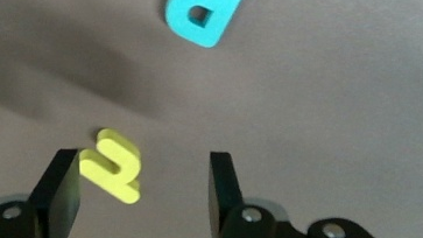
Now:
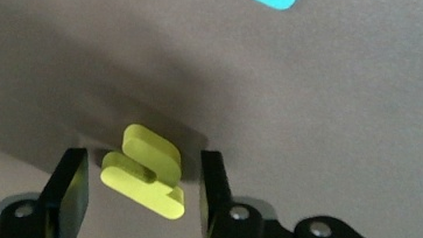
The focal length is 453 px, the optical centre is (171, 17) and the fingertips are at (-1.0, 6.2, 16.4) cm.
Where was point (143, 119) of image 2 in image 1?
[113, 123]
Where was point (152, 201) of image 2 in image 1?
[115, 189]
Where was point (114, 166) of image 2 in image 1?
[88, 159]
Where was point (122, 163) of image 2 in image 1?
[95, 158]
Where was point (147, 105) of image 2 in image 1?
[115, 112]
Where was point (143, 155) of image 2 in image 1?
[113, 153]
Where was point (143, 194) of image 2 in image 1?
[109, 183]
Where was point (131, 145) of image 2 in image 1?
[103, 144]
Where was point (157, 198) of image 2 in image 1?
[120, 187]
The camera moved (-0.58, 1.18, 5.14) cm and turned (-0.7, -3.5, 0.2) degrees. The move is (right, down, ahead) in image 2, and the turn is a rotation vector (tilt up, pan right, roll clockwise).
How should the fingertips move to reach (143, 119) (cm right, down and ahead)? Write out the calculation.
Match in image 1: (113, 123)
Lens distortion: small
With the camera's turn undone = (113, 123) rotated by (0.7, 3.5, -0.2) degrees = (141, 117)
Shift in x = 141 - 143 = -2 px, too small to triangulate
Depth: about 15.5 cm
Right of the camera = (x - centre x) * depth / focal length = (143 - 171) * 15.5 / 453 = -1.0 cm
Down from the camera = (y - centre y) * depth / focal length = (119 - 17) * 15.5 / 453 = 3.5 cm
From the fingertips = (right, down, depth) - fingertips = (-1.0, 3.5, 15.5) - (-1.0, 6.2, 16.4) = (0.0, -2.7, -0.9) cm
If I closed now, would that point be between the fingertips? no
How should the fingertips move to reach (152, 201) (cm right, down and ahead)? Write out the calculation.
Match in image 1: (115, 189)
Lens distortion: small
With the camera's turn undone = (115, 189) rotated by (0.7, 3.5, -0.2) degrees = (144, 182)
Shift in y = 182 - 201 = -19 px
Pixels from centre = 182 - 17 = 165 px
Depth = (focal length * move down - pixels from centre * move ahead) / shift = (453 * 1.18 - 165 * 5.14) / (-19) = (534.54 - 848.1) / (-19) = -313.56 / (-19) = 16.5 cm
Right of the camera = (x - centre x) * depth / focal length = (152 - 171) * 16.5 / 453 = -0.7 cm
Down from the camera = (y - centre y) * depth / focal length = (201 - 17) * 16.5 / 453 = 6.7 cm
From the fingertips = (right, down, depth) - fingertips = (-0.7, 6.7, 16.5) - (-1.0, 6.2, 16.4) = (0.3, 0.5, 0.1) cm
If I closed now, would that point be between the fingertips? yes
